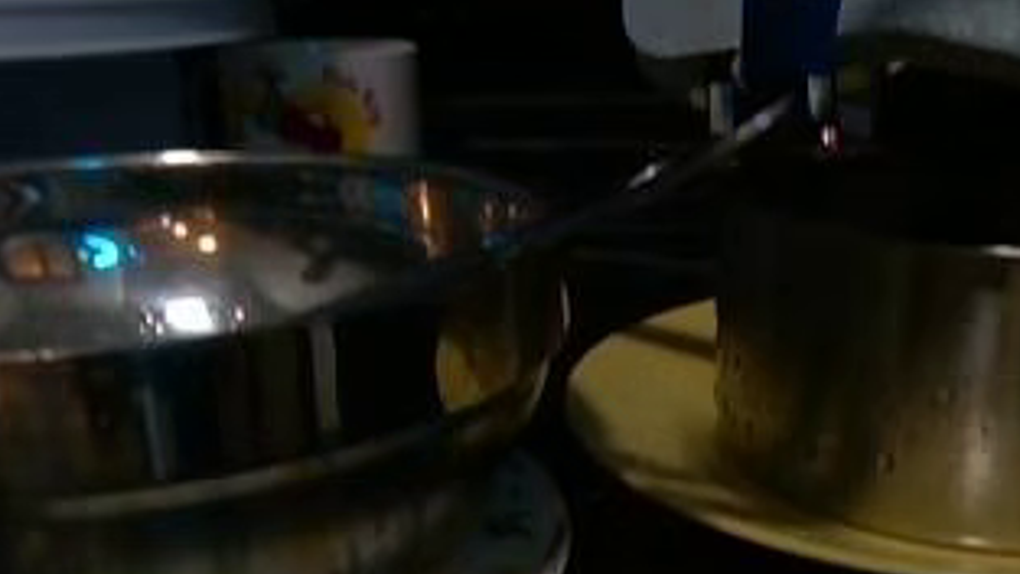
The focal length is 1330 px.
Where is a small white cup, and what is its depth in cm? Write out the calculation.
Location: (301, 96)
Edge pixels: (223, 97), (415, 97)
Size in the image = 415 - 223 = 192 px
Real size ≈ 7.5 cm
Depth = focal length × real size / size in the image = 1330 × 7.5 / 192 = 52.0 cm
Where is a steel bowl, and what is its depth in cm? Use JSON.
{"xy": [936, 383], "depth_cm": 27.6}
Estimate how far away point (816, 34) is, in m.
0.230
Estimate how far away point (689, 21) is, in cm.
24.0
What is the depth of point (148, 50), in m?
0.410
